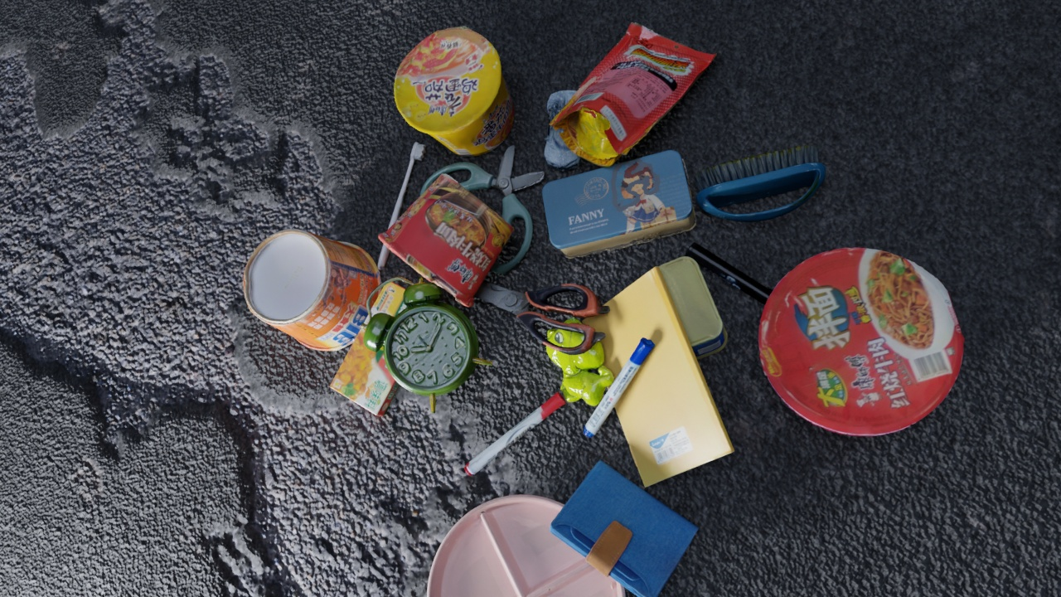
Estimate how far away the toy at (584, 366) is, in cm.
88.5
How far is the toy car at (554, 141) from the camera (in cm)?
95.7
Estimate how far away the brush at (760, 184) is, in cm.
86.1
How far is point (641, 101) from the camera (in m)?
0.871
